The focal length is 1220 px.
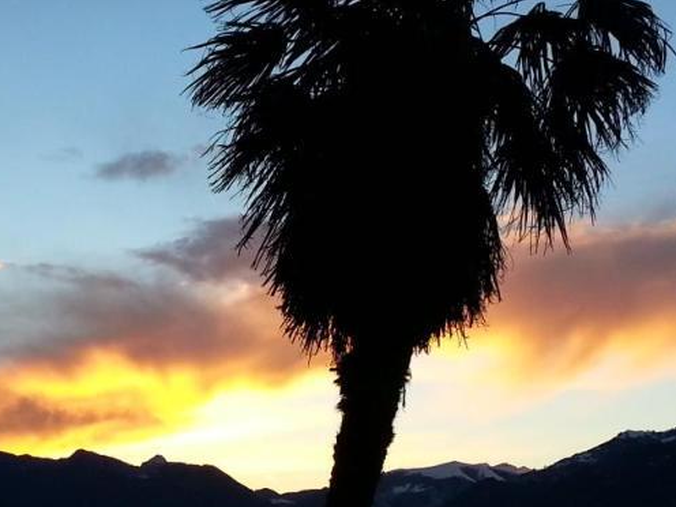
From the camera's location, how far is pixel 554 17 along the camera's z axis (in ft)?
37.6

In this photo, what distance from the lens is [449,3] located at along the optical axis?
432 inches

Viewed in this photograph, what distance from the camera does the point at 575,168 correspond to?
11.4 metres

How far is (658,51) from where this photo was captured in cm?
1151

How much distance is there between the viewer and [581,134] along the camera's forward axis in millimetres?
11348

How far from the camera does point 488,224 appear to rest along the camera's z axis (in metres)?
10.9

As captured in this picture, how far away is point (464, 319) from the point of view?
10.9m

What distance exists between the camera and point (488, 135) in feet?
36.3
